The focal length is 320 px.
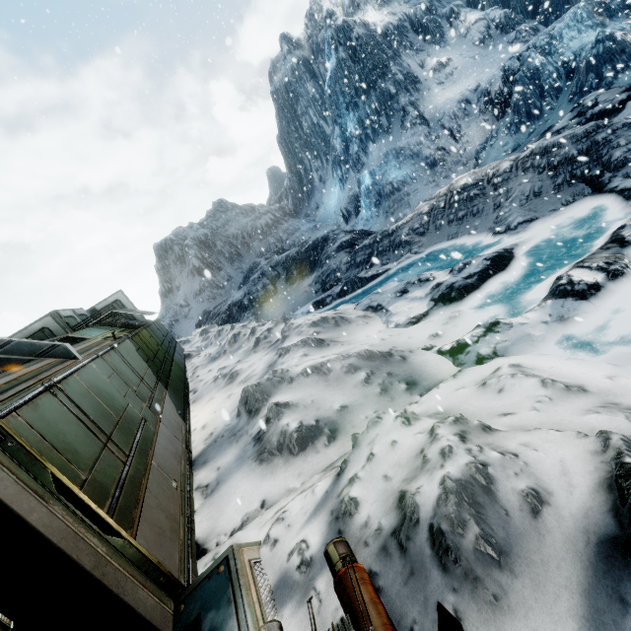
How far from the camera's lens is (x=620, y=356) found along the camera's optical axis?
14.2 ft

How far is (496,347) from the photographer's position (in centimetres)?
557

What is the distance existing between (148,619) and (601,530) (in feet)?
12.7

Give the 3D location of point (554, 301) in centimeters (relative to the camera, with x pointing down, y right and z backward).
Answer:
(-26, 431, -568)

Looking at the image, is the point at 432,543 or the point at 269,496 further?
the point at 269,496

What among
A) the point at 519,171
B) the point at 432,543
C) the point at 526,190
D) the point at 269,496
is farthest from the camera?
the point at 519,171

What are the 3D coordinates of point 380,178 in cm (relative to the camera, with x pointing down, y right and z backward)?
(-1083, 512, -2503)

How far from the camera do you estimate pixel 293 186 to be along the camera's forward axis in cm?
4781

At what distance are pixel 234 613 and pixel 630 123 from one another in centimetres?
1390

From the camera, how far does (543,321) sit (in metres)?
5.50

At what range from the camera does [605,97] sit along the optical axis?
14.2 m

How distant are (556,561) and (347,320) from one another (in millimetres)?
8052

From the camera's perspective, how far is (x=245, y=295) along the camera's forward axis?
890 inches

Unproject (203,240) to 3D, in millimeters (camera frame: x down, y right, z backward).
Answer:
(-8741, -12968, -36562)

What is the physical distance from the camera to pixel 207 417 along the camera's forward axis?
841cm

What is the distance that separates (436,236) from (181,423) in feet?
38.7

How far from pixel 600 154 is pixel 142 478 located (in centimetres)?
1334

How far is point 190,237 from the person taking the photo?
37.0 m

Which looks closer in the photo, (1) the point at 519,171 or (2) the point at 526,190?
(2) the point at 526,190

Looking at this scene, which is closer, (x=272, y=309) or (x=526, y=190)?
(x=526, y=190)

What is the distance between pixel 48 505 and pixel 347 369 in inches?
188

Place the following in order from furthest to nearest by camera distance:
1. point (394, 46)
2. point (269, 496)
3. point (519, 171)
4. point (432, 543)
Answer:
1. point (394, 46)
2. point (519, 171)
3. point (269, 496)
4. point (432, 543)

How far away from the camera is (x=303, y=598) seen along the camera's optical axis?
2895 mm
